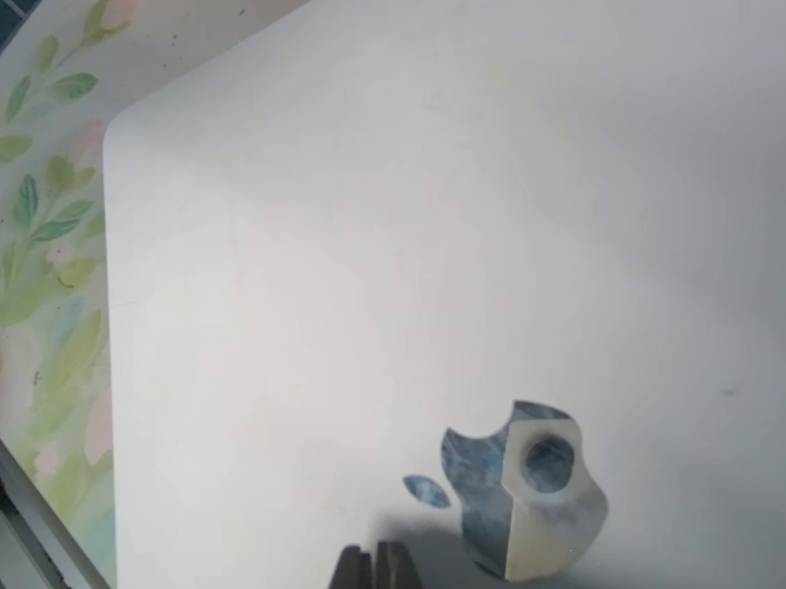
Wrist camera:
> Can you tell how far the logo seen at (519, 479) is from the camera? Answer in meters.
Around 0.097 meters.
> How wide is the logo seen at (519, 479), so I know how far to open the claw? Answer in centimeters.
Around 2.7 centimeters.
